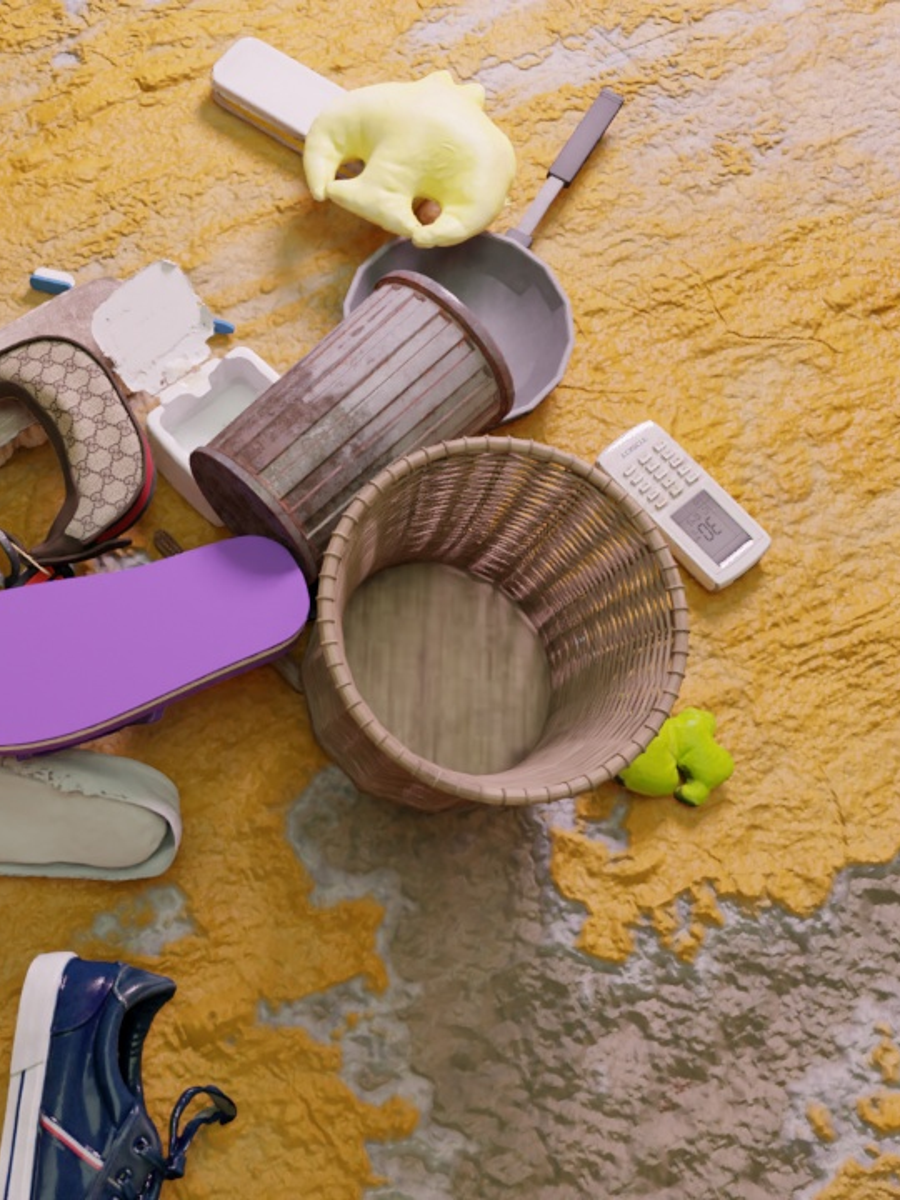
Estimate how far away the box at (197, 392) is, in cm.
114.3
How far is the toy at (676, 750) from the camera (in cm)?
107.5
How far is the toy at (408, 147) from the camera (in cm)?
119.0
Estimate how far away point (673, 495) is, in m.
1.135
